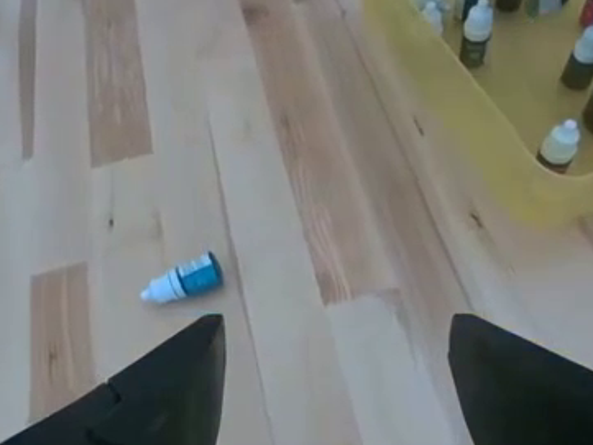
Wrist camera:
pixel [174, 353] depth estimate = 9 cm.
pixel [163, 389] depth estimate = 7 cm.
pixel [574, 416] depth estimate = 7 cm.
